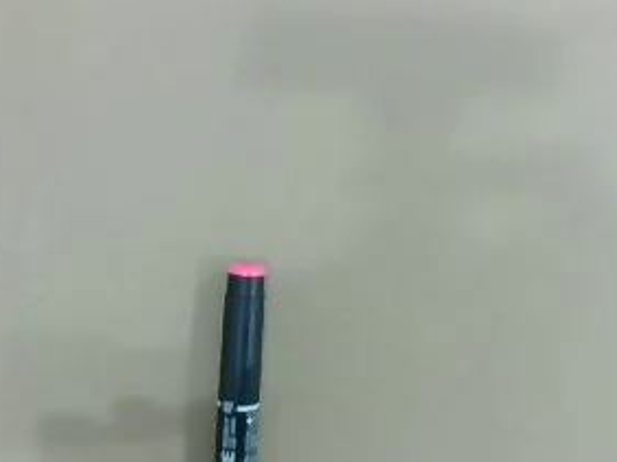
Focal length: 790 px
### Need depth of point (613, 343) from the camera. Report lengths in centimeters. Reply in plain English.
From the lens, point (613, 343) is about 21.0 cm away.

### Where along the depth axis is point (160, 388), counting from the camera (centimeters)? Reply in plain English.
From the viewpoint of this photo, point (160, 388) is 19.5 cm away.

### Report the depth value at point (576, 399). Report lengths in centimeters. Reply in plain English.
The distance from the camera to point (576, 399) is 21.0 cm.

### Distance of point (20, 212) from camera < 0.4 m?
yes

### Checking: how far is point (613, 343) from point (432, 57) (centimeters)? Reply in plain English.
The estimated distance from point (432, 57) to point (613, 343) is 9.4 cm.

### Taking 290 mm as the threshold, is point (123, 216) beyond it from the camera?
no

